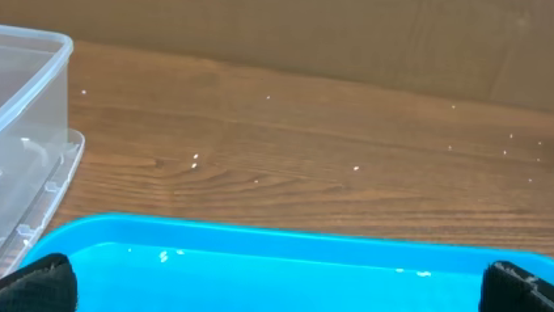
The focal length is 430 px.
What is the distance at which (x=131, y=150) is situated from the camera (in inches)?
15.80

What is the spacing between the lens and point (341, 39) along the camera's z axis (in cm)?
58.8

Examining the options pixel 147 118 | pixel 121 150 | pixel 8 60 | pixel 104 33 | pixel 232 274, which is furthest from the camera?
pixel 104 33

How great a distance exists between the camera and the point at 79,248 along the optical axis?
0.967 feet

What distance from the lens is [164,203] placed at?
0.350 m

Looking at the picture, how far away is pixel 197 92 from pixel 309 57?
182mm

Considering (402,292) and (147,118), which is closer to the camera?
(402,292)

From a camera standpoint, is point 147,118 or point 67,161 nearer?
point 67,161

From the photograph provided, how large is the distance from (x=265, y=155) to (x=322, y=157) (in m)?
0.060

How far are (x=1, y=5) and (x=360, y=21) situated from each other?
0.496 m

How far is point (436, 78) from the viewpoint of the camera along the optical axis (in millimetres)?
618

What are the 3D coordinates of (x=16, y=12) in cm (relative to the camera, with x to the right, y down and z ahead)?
(-36.3, -20.0, 57.8)

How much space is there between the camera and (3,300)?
7.4 cm

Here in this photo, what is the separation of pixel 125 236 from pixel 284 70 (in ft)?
1.237

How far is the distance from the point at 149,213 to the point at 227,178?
0.254 ft

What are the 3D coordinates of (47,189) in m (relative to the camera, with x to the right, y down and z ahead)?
(-0.181, 0.026, 0.338)

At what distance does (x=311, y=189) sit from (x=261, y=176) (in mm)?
48

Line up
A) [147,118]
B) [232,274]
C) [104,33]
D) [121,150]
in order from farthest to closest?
[104,33] > [147,118] > [121,150] > [232,274]

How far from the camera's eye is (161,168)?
386mm

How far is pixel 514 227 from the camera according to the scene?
0.397 m

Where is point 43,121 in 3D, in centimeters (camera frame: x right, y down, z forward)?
(-16.7, -2.5, 30.3)

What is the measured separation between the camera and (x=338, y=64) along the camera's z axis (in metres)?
0.611
